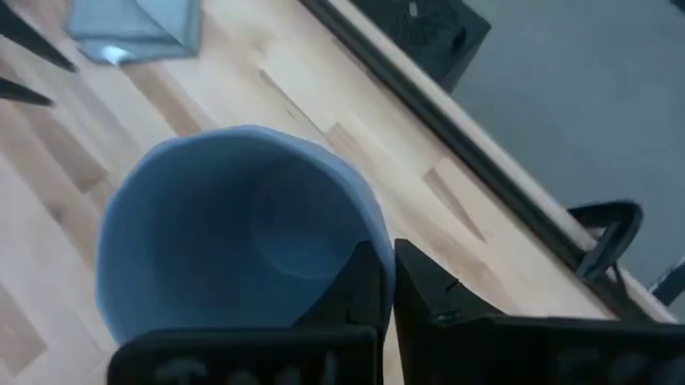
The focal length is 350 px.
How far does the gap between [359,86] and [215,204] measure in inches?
12.50

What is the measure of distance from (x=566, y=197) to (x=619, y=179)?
19.9 centimetres

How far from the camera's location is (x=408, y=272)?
8.1 cm

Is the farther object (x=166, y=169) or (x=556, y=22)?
(x=556, y=22)

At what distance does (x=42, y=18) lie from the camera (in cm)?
44.8

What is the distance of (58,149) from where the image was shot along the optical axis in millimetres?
421

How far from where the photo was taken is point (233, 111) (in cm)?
42.0

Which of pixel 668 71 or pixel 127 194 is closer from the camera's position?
pixel 127 194

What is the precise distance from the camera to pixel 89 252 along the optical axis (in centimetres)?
40.1

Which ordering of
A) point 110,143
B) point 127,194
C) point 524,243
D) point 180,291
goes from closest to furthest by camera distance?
1. point 127,194
2. point 180,291
3. point 524,243
4. point 110,143

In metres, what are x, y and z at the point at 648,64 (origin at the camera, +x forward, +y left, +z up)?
(1.270, -1.126, 0.480)

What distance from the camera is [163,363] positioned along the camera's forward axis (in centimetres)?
3.6

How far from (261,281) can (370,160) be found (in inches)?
10.57

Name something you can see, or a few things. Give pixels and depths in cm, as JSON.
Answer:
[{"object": "slate blue mug", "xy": [231, 231], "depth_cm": 15.4}, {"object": "folded grey cloth", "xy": [136, 25], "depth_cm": 42.7}, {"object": "pale slatted wooden worktop", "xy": [320, 122], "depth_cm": 41.4}, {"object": "dark frame rail", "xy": [450, 122], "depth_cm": 39.4}]

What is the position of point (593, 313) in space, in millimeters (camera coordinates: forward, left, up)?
(370, -269, -129)

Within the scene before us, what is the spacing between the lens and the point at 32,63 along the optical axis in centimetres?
43.9

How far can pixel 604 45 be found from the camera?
128.8 cm

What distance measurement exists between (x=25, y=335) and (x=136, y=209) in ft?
1.425
